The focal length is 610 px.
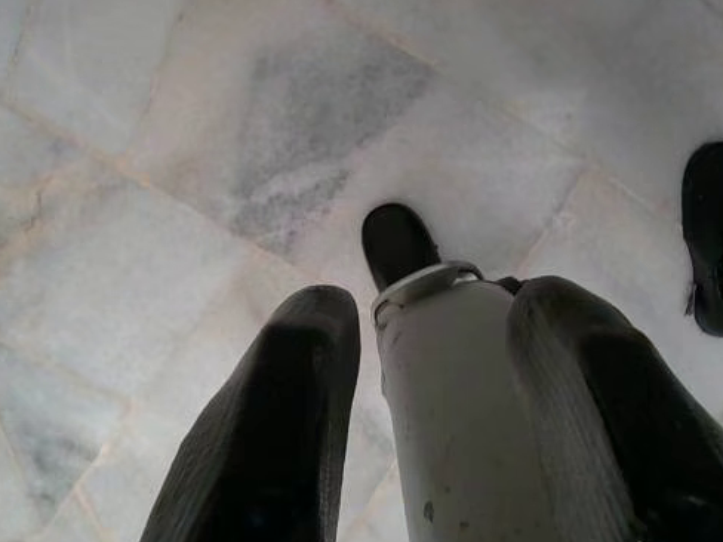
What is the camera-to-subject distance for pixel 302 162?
634 mm

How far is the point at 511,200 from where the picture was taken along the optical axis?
0.623 metres

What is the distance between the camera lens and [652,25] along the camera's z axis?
586mm

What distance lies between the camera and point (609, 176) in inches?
24.10

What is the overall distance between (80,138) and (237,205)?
0.598ft

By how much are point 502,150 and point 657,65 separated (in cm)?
17.6

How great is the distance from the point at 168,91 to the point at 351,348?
0.610 m

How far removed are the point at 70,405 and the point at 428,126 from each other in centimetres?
51.0

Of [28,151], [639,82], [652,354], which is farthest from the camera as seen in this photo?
[28,151]

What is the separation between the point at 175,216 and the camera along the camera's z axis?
25.80 inches

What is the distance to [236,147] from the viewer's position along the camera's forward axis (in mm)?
638

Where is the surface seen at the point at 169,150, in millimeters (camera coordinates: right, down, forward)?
(-203, -128, 645)

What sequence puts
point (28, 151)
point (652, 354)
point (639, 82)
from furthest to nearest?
1. point (28, 151)
2. point (639, 82)
3. point (652, 354)

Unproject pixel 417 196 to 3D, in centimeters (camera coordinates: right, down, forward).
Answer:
(5.8, -7.9, 62.9)

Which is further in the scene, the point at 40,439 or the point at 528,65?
the point at 40,439

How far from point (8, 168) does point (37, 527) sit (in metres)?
0.422

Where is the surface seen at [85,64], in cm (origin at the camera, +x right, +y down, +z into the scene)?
(-28.9, -21.7, 64.0)

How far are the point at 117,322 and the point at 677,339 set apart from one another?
615mm

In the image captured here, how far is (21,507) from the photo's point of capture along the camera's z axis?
2.393 ft

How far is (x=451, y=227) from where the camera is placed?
0.632m

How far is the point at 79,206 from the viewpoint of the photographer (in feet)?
2.179

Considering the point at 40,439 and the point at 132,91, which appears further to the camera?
the point at 40,439

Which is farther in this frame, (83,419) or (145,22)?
(83,419)
